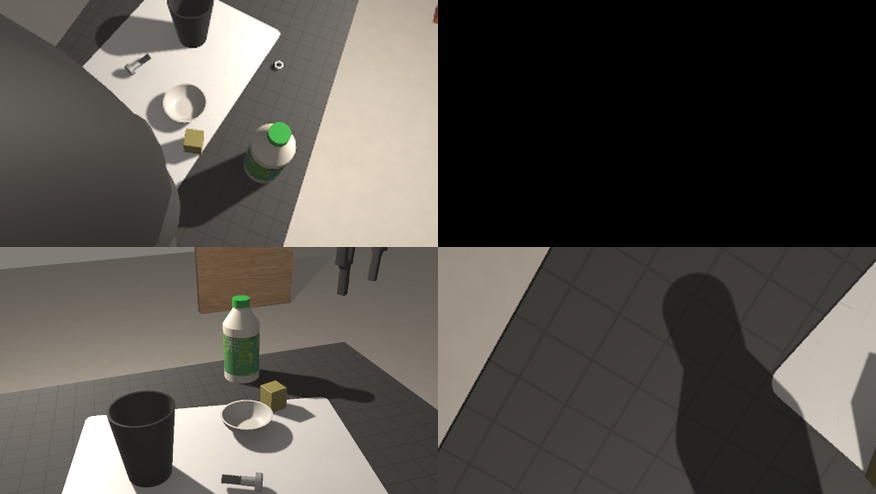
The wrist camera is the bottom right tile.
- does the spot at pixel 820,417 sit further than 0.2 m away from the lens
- Yep.
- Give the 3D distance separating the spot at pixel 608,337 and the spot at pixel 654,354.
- Approximately 0.028 m.
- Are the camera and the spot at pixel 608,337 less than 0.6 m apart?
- Yep.
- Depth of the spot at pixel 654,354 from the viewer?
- Approximately 0.304 m.
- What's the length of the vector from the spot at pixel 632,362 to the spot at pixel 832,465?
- Approximately 0.137 m.
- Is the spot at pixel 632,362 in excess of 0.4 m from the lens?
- Nope.
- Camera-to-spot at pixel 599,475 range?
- Approximately 0.319 m.
